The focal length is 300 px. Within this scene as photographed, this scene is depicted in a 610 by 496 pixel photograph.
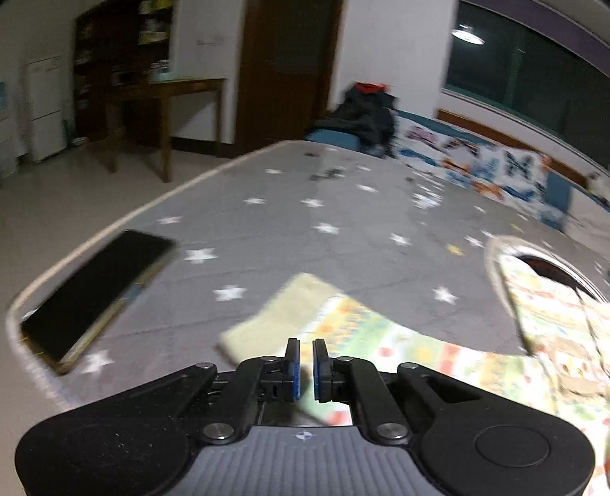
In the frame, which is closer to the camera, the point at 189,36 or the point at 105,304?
the point at 105,304

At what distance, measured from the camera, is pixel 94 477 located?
0.032 meters

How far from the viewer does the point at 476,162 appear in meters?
1.656

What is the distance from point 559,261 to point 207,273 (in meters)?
0.564

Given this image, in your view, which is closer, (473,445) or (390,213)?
(473,445)

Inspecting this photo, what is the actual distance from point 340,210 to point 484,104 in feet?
8.447

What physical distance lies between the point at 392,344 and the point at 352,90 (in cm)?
189.7

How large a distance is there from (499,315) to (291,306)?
21.0 cm

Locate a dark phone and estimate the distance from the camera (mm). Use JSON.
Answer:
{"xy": [96, 296], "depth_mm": 196}

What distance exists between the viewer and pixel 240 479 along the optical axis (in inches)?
1.64

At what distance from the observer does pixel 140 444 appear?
0.045m

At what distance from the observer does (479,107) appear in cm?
205.4

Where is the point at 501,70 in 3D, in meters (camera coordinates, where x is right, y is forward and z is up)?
(1.790, 1.935, 1.688)

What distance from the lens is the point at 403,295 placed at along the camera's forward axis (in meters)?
0.259

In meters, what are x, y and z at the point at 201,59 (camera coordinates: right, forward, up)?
(-0.947, 2.251, 1.779)

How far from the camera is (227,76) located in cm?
227.3

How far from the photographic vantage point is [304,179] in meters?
0.475

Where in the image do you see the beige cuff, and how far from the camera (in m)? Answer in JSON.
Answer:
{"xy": [280, 316], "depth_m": 0.212}

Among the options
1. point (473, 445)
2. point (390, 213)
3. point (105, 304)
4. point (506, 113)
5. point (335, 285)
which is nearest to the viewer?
point (473, 445)
